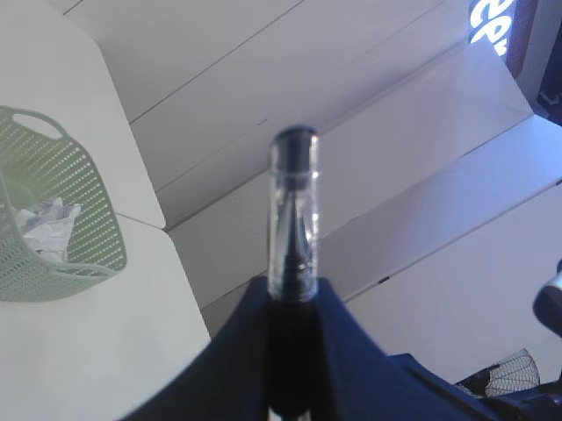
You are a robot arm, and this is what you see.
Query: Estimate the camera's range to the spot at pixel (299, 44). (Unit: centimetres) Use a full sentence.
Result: The spot at pixel (299, 44) lies at roughly 145.7 cm from the camera.
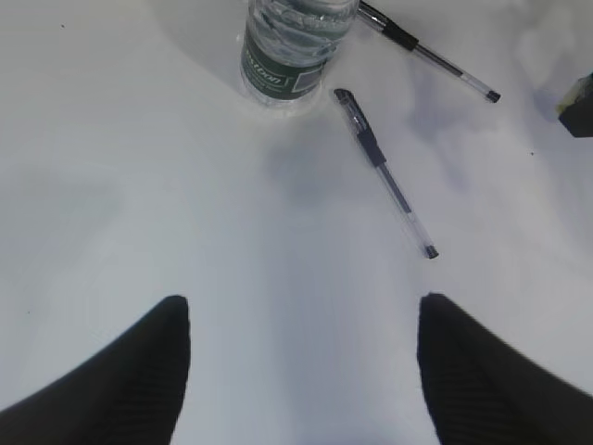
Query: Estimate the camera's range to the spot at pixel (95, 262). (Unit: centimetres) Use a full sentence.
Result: The spot at pixel (95, 262) lies at roughly 31.0 cm from the camera.
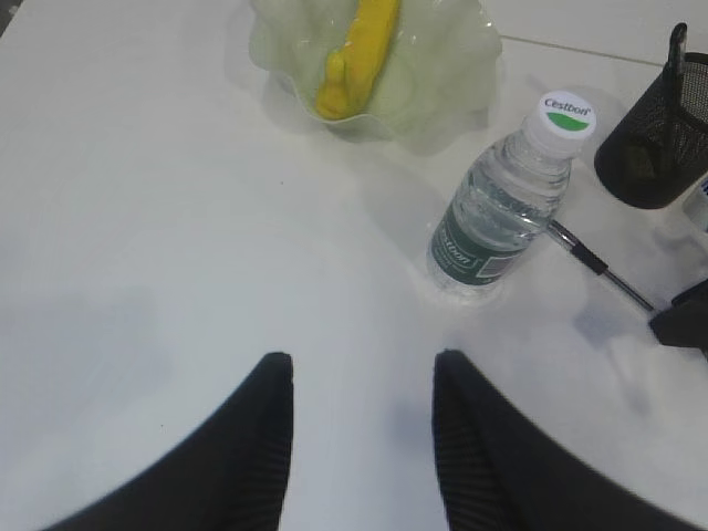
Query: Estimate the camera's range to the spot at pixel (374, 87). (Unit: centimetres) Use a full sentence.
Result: The spot at pixel (374, 87) lies at roughly 50.3 cm from the camera.
